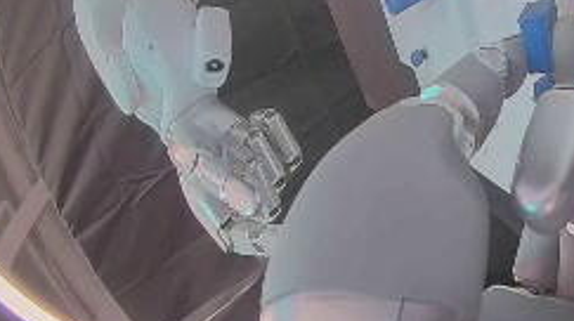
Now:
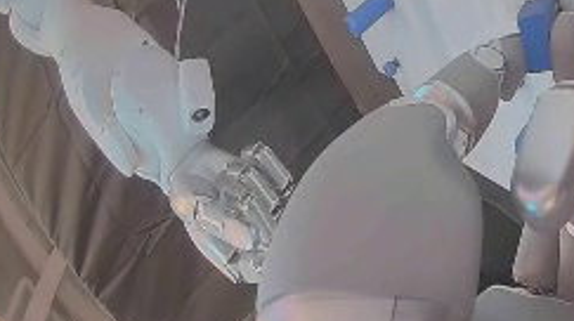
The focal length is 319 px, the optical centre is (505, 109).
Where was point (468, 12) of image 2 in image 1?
[516, 9]
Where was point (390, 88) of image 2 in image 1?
[408, 82]
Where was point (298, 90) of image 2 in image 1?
[306, 75]
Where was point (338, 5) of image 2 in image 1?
out of view
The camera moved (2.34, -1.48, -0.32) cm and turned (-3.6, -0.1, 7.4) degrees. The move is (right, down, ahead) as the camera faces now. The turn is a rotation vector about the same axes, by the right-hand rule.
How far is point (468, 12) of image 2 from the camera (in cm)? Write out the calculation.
In image 1: (516, 9)
Lens distortion: too large to triangulate
Depth: about 20.3 cm
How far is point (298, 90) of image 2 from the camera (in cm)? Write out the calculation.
In image 1: (306, 75)
Lens distortion: too large to triangulate
Depth: about 102.2 cm
